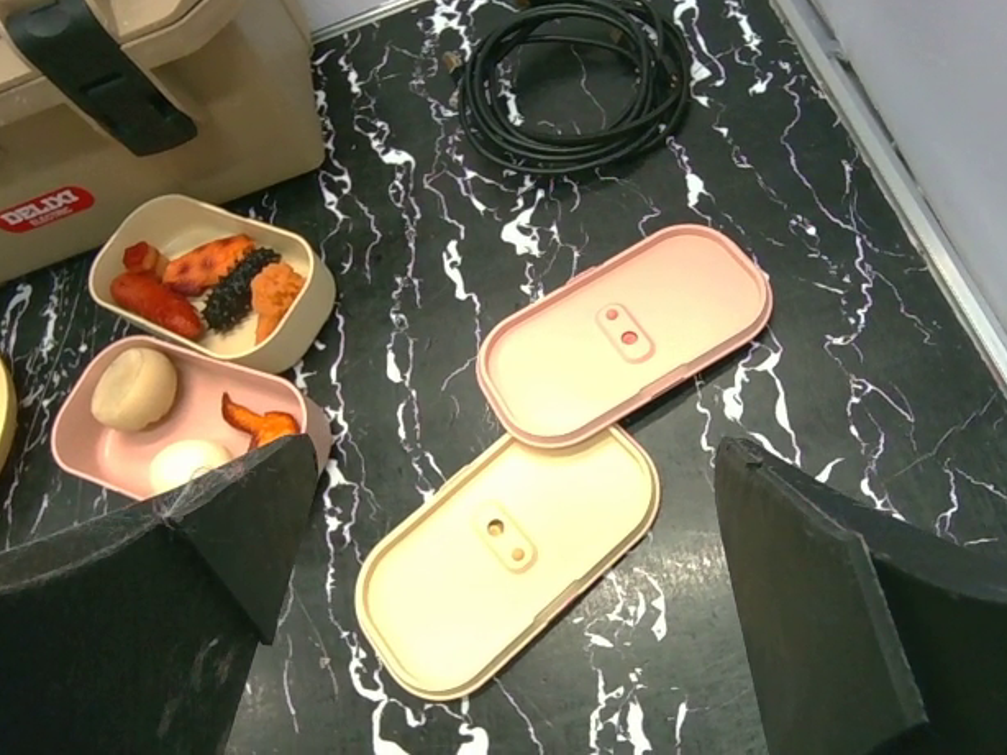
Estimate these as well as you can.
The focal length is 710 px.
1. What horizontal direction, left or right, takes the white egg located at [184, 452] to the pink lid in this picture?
Right.
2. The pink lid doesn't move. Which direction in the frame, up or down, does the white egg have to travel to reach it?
Up.
